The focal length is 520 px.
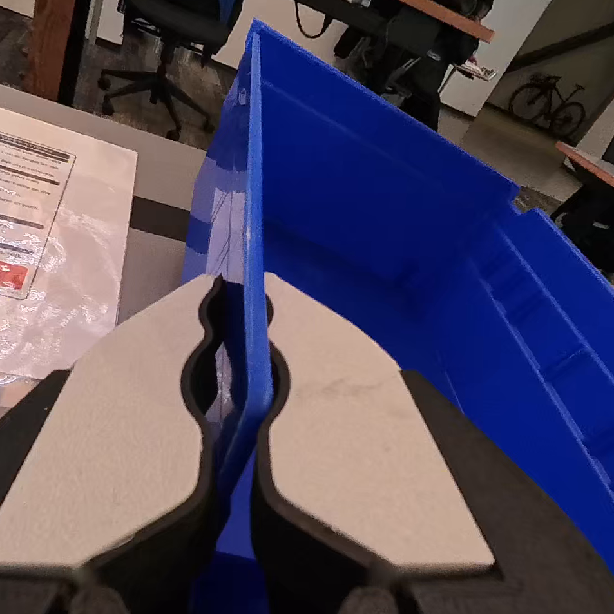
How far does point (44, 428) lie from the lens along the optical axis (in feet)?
0.250

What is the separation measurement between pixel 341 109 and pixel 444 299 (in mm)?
146

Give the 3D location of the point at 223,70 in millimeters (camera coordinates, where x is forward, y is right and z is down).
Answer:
(4313, -725, -1958)

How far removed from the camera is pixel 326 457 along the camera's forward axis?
3.04 inches

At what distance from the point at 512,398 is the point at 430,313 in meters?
0.096

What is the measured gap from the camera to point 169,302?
10.9 cm

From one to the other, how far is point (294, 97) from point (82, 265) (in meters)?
0.160

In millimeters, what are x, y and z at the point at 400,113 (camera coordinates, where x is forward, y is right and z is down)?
(334, 54, -118)

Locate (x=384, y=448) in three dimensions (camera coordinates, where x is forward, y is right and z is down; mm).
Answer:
(80, 11, 21)

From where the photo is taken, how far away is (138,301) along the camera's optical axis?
0.929 ft

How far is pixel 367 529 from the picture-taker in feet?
0.222

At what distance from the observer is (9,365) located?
0.209 metres

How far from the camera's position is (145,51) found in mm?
3817

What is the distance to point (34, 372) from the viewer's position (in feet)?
0.698

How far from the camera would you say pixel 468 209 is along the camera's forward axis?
0.379 meters
